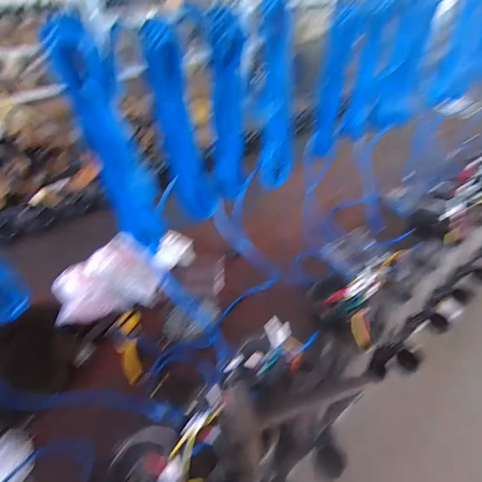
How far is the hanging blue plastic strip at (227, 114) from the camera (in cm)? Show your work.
Opposite edges: (227, 7), (227, 198)
Real span: about 35.3 cm
Span in the image = 198 - 7 = 191 px
Focal length: about 320 px
Distance from the camera = focal length * real span / span in the image = 320 * 35.3 / 191 = 59.1 cm
